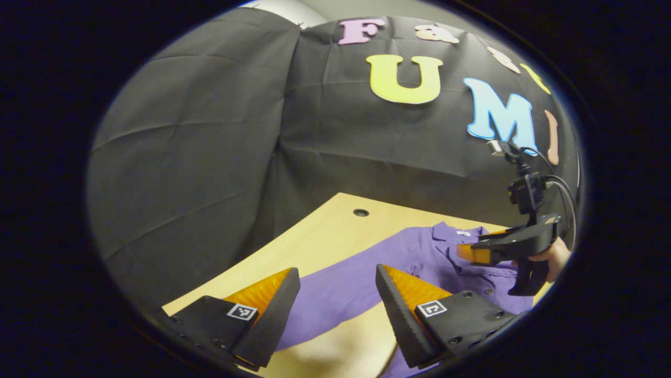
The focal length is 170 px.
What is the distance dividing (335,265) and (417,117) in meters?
0.656

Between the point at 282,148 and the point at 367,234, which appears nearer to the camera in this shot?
the point at 367,234

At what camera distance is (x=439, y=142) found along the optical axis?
1.759 feet

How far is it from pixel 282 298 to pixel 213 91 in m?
0.832

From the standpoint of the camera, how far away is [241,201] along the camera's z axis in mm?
748

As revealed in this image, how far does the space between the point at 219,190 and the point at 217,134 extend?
283 millimetres

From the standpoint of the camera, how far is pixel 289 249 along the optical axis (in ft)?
1.134

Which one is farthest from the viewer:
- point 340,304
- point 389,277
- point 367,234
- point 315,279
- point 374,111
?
point 374,111

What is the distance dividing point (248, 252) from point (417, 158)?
100.3cm

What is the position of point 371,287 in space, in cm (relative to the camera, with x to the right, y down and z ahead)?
(6.7, 19.5, 25.2)

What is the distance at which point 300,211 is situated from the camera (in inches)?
38.20

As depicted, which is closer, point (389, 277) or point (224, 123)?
point (389, 277)

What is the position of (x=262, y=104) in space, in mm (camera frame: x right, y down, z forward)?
(-384, -536, 724)

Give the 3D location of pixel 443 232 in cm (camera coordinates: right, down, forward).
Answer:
(33.4, 14.1, 42.4)

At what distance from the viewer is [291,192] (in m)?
0.965

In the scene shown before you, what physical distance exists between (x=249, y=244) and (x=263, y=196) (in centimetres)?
32.8

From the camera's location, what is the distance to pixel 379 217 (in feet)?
1.766

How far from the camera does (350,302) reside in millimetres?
222

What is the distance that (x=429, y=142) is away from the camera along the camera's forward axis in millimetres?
556

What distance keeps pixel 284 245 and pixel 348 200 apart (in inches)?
14.11

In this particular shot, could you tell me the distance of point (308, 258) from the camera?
32.6 centimetres

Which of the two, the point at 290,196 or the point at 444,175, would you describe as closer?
the point at 444,175

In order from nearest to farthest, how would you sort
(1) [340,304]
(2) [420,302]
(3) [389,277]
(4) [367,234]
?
(2) [420,302]
(3) [389,277]
(1) [340,304]
(4) [367,234]
